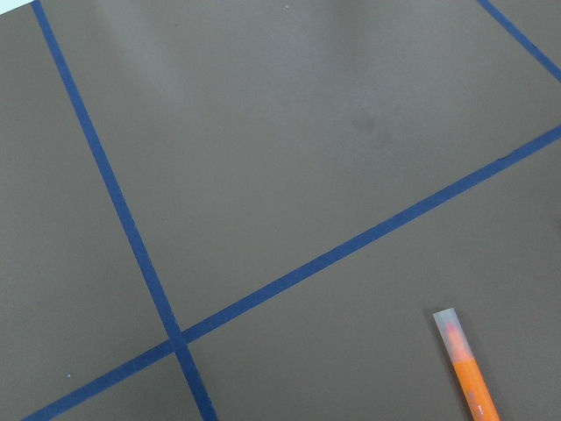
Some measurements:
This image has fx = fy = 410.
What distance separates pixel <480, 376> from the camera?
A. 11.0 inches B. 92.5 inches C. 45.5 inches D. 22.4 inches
A
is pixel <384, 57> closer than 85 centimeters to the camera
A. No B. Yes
B
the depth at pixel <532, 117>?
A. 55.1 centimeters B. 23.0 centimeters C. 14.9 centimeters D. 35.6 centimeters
D
